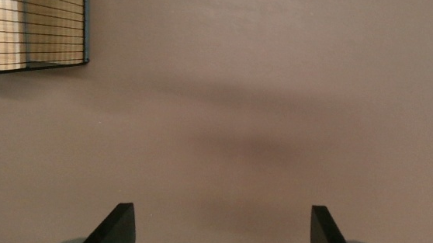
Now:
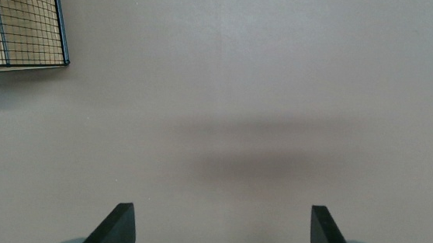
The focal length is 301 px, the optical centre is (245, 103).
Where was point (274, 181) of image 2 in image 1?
[285, 218]
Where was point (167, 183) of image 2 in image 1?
[174, 203]
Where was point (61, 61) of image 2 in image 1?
[81, 60]
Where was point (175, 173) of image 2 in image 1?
[184, 194]
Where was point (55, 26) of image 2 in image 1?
[80, 21]
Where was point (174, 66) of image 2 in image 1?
[201, 84]
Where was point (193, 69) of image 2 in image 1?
[222, 91]
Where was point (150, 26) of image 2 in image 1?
[183, 37]
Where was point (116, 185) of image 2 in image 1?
[119, 196]
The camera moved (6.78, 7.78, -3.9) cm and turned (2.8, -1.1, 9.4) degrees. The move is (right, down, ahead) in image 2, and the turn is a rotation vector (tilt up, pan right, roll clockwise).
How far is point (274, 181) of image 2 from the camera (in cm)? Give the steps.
Match in image 1: (285, 218)
Lens distortion: small
Corrected for the turn = (285, 218) rotated by (-2.8, 1.1, -9.4) degrees = (312, 227)
Parallax in y = 227 - 181 = 46 px
Pixels from centre = 227 - 103 = 124 px
Depth = (focal length * move down - pixels from centre * move ahead) / parallax = (301 * 7.78 - 124 * (-3.9)) / 46 = (2341.78 - (-483.6)) / 46 = 2825.38 / 46 = 61.4 cm
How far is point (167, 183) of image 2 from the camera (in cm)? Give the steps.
Match in image 1: (174, 203)
Lens distortion: small
Corrected for the turn = (174, 203) rotated by (-2.8, 1.1, -9.4) degrees = (198, 229)
Parallax in y = 229 - 183 = 46 px
Pixels from centre = 229 - 103 = 126 px
Depth = (focal length * move down - pixels from centre * move ahead) / parallax = (301 * 7.78 - 126 * (-3.9)) / 46 = (2341.78 - (-491.4)) / 46 = 2833.18 / 46 = 61.6 cm
